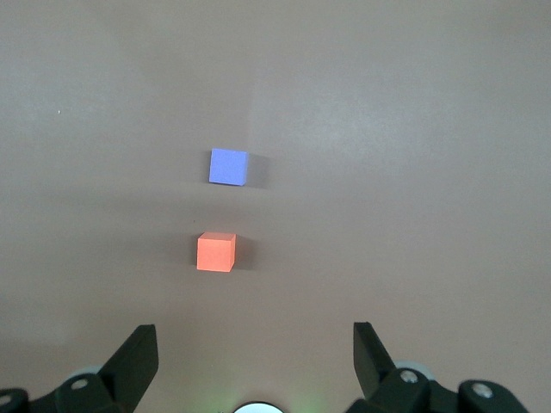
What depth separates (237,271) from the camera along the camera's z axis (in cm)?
68.8

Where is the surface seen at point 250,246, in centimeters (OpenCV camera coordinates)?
(-5.4, 7.9, 67.8)

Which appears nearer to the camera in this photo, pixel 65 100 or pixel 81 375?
pixel 81 375

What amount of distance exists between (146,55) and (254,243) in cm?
41.6

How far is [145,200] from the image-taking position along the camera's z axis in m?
0.67

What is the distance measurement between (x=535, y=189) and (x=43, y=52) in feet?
3.24

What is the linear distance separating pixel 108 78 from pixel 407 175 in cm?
60.9

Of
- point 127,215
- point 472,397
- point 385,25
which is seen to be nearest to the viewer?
point 472,397

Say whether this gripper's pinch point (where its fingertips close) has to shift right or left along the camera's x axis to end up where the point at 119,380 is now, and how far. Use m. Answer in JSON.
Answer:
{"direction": "left", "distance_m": 0.044}

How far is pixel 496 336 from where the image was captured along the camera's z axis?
2.270ft

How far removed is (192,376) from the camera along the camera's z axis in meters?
0.73

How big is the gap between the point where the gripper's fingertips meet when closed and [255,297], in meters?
0.55

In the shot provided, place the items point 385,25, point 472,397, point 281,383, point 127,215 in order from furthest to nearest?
point 281,383
point 127,215
point 385,25
point 472,397

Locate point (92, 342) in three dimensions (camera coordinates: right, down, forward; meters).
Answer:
(-0.405, 0.296, 0.722)

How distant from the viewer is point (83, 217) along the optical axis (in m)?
0.68

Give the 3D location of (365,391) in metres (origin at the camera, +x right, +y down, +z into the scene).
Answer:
(0.035, 0.073, 0.132)

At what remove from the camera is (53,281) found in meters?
0.70

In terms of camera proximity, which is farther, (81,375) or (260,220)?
(260,220)

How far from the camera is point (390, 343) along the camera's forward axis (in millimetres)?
701

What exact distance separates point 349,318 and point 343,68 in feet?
1.64

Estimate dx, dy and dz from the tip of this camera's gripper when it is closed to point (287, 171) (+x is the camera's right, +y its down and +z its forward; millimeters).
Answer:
(29, -131, 489)

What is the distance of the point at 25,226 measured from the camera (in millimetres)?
686

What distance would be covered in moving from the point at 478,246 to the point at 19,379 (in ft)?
3.38

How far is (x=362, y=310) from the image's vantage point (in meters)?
0.69

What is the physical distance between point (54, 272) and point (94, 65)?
43.2cm

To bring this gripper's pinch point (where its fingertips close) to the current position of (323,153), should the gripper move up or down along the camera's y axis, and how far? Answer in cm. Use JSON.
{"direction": "up", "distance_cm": 16.5}
